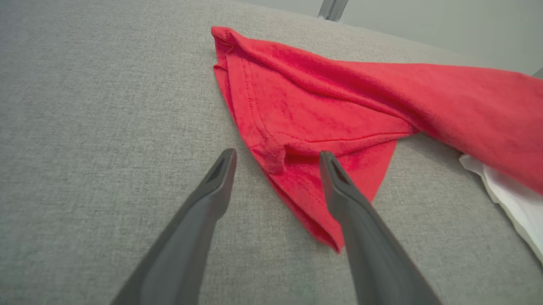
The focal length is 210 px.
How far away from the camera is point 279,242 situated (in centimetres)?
11.2

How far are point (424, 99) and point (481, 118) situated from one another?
5.0cm

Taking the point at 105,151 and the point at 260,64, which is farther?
the point at 260,64

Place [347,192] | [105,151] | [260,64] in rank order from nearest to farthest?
[347,192] < [105,151] < [260,64]

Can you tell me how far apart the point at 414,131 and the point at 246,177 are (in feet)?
0.471

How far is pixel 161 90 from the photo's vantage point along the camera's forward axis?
0.493 feet

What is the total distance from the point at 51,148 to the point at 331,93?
0.615ft

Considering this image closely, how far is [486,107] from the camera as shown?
0.523 feet

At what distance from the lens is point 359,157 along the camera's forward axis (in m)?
0.151

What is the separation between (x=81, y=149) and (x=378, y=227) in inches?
6.06

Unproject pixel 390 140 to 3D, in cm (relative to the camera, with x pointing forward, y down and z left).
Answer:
(16.2, -0.5, -9.3)

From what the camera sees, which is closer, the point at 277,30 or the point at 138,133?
the point at 138,133

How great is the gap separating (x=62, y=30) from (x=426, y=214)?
32.8cm

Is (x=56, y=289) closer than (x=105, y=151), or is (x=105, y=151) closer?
(x=56, y=289)

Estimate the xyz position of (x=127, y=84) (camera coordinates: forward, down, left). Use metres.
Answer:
(0.147, -0.045, 0.104)

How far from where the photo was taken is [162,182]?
115mm

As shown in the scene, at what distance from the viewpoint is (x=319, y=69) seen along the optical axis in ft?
0.560

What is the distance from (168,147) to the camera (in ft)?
0.417

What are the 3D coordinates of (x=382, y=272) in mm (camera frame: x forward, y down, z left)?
(57, 36, -31)

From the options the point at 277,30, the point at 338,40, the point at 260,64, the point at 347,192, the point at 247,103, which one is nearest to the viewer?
the point at 347,192

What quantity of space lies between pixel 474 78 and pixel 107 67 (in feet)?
1.024

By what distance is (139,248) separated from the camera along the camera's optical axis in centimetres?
9.8

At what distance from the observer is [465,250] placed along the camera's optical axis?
133 millimetres
